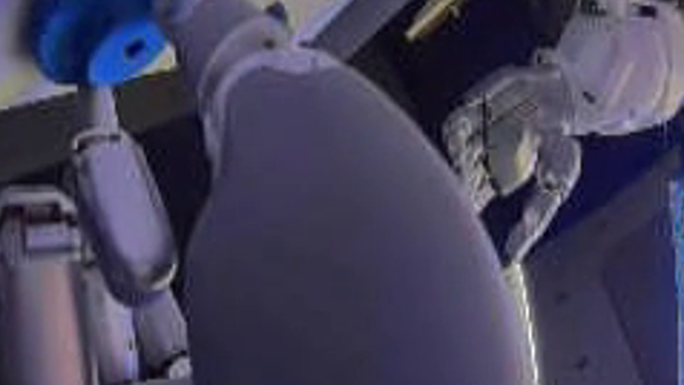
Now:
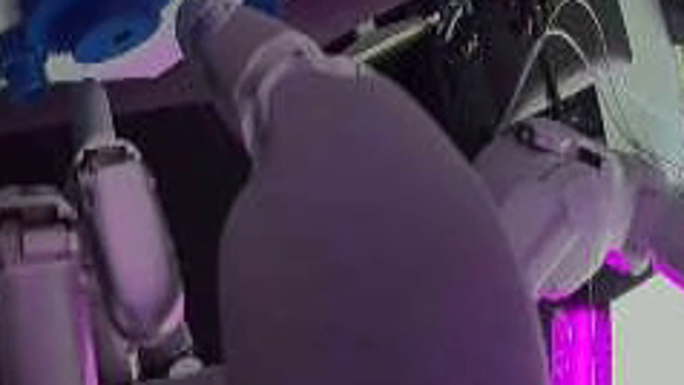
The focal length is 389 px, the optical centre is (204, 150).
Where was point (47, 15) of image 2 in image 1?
moved
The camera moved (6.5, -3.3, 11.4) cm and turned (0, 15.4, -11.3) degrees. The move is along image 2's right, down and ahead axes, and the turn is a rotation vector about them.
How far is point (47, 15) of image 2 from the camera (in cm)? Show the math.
Match in image 1: it moved, so can't triangulate
Estimated depth ≈ 12.1 cm
